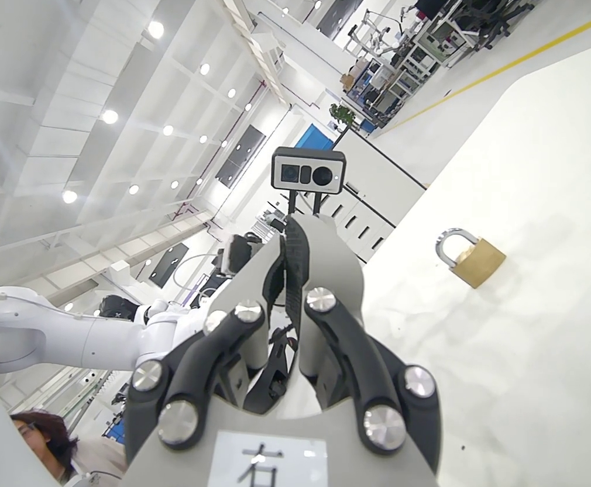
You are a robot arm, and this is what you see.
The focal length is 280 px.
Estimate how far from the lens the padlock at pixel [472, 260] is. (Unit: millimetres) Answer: The padlock at pixel [472, 260] sits about 288 millimetres away.
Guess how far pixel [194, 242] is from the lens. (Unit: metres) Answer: Pixel [194, 242] sits about 6.391 metres away.
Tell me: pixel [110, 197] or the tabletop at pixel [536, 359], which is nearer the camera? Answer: The tabletop at pixel [536, 359] sits closer.
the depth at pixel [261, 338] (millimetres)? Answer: It's roughly 88 millimetres from the lens.
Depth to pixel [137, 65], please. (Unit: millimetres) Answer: 3410 millimetres.
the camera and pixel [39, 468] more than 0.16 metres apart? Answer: Yes
